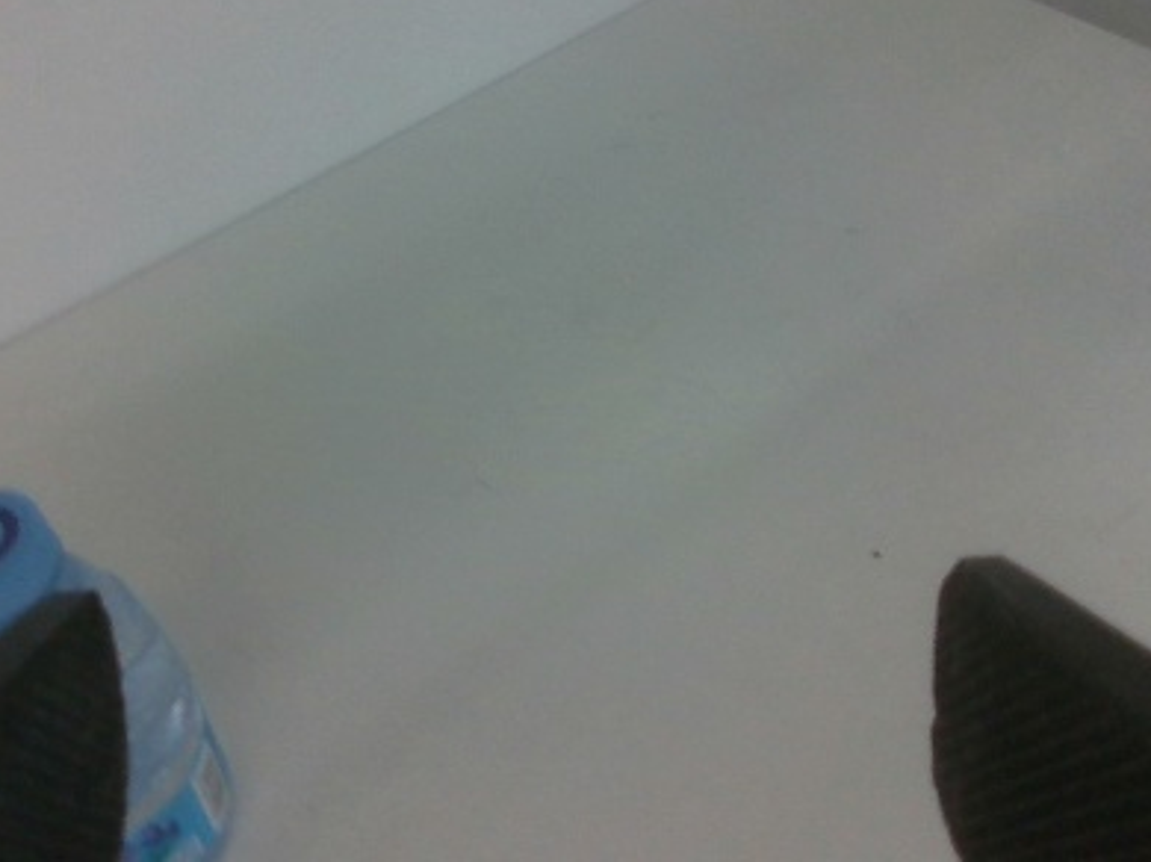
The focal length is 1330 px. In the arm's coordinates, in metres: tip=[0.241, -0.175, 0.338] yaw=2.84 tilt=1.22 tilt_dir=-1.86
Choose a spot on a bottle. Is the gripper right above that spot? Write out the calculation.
Bottle: pixel (157, 692)
Where the gripper would land: below the image
Error right in the image ≈ -0.112 m
Error up in the image ≈ 0.155 m
Image right, in the arm's axes = (cos(yaw), sin(yaw)) = (cos(2.84), sin(2.84)) = (-0.955, 0.297)
Image up, in the arm's axes = (-sin(yaw), cos(yaw)) = (-0.297, -0.955)
Move = error right * image right + error up * image up = -0.112 * (-0.955, 0.297) + 0.155 * (-0.297, -0.955) = (0.061, -0.181) m
Target = tip + move = (0.241, -0.175) + (0.061, -0.181) = (0.302, -0.356) m
Distance to move = sqrt(0.061^2 + (-0.181)^2) = 0.191 m
Lined up (within 0.02 m)? 0.191 >= 0.02, so no
